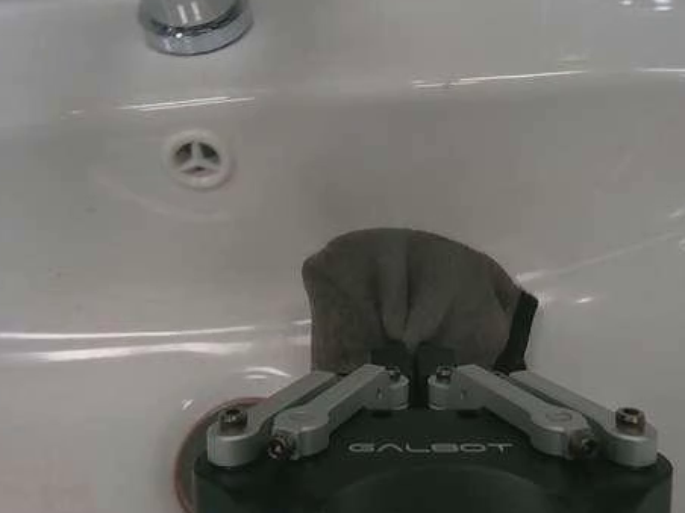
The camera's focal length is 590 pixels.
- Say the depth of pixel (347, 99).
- ~9.3 inches
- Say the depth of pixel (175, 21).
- ~9.8 inches
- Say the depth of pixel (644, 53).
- ~9.0 inches
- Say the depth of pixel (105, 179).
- ~9.8 inches
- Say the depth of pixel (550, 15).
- ~9.6 inches
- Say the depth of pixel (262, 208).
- ~10.3 inches
